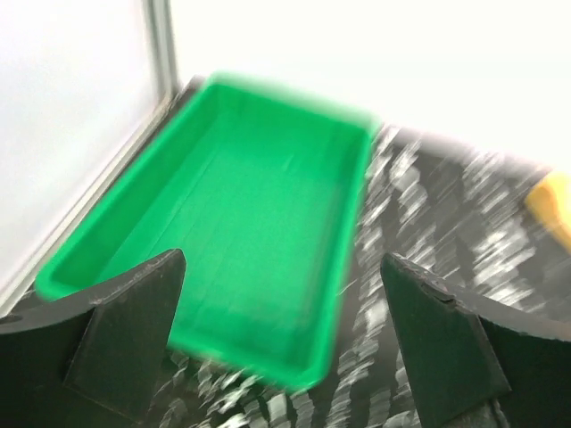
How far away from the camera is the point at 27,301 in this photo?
1.078 ft

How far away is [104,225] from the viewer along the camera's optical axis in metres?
0.340

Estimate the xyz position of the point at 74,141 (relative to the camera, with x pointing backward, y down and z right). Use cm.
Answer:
(-41.2, -9.1, -25.4)

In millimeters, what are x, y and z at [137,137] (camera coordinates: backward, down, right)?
(-514, -118, -221)

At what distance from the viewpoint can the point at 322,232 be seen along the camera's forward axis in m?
0.436

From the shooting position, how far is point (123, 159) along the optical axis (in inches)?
18.95

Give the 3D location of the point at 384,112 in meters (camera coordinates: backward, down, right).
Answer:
(-0.567, -0.171, 0.161)

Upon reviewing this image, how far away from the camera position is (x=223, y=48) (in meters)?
0.543

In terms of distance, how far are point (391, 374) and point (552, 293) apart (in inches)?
10.20

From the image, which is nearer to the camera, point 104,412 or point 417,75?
point 104,412

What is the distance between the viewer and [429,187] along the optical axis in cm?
52.9

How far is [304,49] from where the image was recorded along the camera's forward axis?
1.700 feet

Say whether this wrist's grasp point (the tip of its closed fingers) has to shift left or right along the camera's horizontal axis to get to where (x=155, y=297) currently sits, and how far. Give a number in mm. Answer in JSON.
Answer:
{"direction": "left", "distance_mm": 43}

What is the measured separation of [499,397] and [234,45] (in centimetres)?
57.1

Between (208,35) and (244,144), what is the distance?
0.602 feet

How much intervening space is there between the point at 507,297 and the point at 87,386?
0.469 metres

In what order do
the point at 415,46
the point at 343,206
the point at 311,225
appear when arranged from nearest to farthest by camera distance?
the point at 343,206
the point at 311,225
the point at 415,46

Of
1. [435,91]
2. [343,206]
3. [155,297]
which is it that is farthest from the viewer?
[435,91]

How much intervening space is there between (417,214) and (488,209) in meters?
0.126

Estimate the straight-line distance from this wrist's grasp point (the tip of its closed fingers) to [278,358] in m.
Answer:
0.216

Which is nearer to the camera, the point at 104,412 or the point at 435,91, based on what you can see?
the point at 104,412

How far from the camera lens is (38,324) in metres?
0.069

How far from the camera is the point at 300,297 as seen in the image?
0.376 meters

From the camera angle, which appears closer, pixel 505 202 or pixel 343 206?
pixel 343 206

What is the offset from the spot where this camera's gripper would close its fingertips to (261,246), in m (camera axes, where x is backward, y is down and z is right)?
(-0.259, 0.015, -0.027)

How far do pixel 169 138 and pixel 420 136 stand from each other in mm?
406

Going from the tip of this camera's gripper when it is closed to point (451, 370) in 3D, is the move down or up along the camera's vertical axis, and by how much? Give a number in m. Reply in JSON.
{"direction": "down", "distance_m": 0.021}
